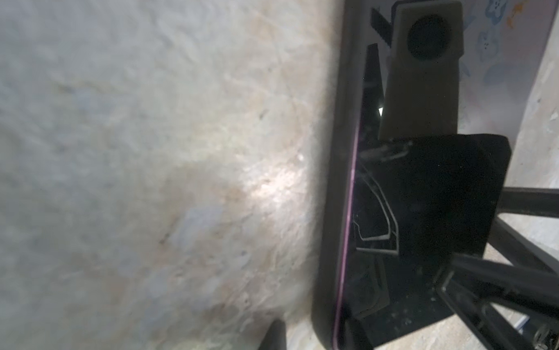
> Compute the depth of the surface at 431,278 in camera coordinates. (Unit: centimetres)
I'd say 9.9 centimetres.
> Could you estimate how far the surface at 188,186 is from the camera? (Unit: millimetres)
I'd say 68 millimetres.
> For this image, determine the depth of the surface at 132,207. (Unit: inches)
2.6 inches, roughly.
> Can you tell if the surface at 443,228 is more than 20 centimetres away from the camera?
No
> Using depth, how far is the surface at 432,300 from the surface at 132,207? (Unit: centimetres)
Estimated: 10.8 centimetres.
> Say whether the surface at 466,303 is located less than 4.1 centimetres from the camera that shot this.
No
